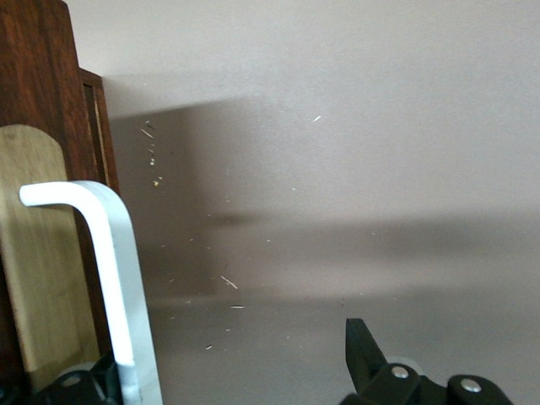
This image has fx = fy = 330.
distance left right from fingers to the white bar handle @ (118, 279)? 4.2 centimeters to the left.
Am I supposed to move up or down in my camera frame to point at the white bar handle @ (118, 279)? Up.
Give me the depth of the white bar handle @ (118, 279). About 11.0 centimeters.
